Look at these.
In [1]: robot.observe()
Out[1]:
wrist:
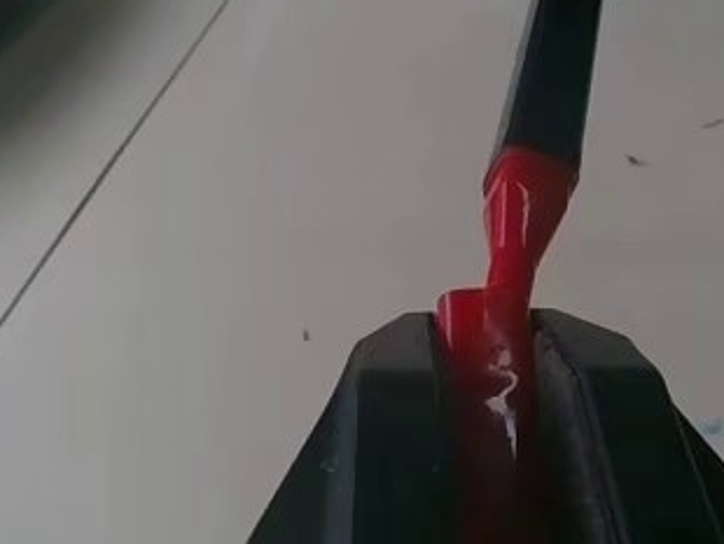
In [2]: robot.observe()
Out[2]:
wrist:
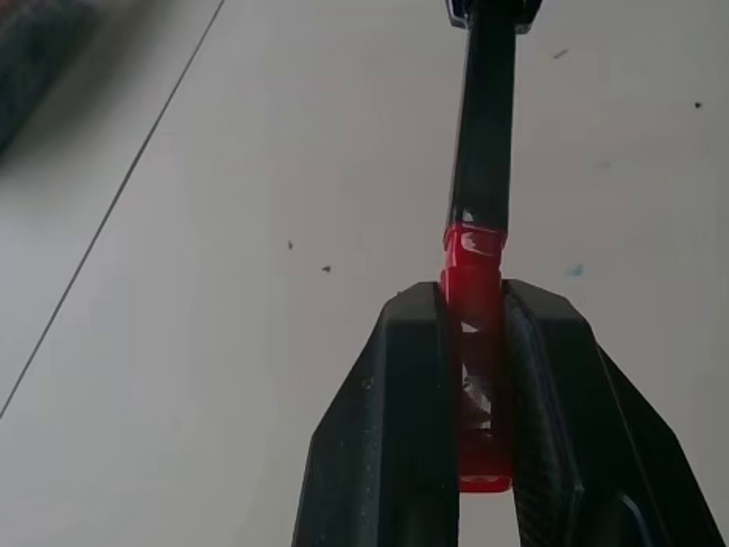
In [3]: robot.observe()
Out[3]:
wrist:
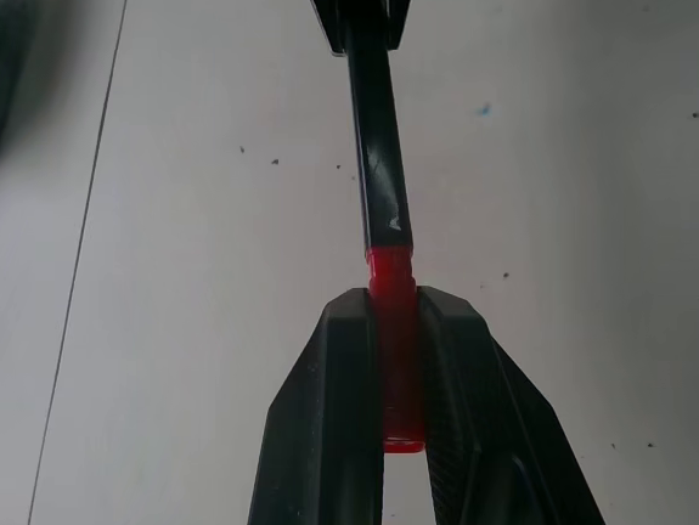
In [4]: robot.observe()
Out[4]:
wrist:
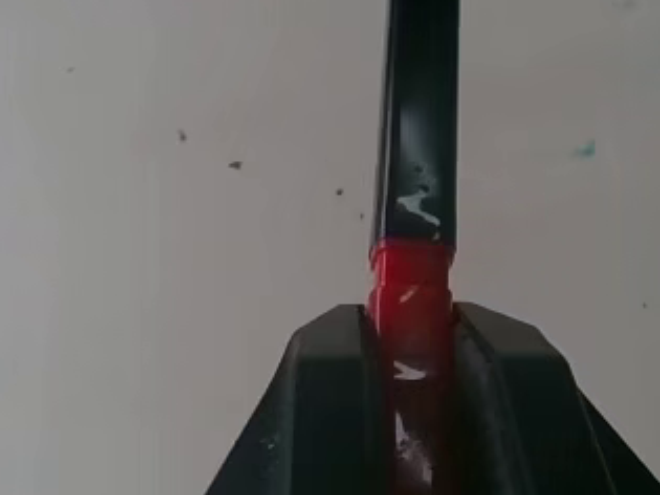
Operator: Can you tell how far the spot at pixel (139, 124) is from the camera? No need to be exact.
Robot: 206 millimeters
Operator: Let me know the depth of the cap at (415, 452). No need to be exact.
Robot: 85 millimeters
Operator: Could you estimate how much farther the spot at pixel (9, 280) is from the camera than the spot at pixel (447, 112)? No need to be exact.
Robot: 95 millimeters
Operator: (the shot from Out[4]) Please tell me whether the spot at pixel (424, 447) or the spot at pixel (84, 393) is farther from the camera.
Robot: The spot at pixel (84, 393)
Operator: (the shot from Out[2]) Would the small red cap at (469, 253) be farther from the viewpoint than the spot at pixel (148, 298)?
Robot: No
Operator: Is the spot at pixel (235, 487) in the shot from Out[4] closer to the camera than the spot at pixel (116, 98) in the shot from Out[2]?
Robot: Yes
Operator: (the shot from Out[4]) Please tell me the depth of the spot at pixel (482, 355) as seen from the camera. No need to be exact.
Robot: 78 millimeters
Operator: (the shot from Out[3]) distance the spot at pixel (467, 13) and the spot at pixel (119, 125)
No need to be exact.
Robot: 171 millimeters
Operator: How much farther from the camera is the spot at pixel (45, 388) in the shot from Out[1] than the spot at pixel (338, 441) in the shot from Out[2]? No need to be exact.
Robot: 168 millimeters
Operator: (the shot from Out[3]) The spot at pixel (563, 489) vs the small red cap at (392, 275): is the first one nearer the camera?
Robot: Yes
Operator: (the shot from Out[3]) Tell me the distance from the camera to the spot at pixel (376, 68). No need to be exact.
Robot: 106 millimeters
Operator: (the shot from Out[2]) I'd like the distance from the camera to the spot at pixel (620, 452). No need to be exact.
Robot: 60 millimeters
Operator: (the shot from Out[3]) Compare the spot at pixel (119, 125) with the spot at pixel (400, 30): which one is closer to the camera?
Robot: The spot at pixel (400, 30)
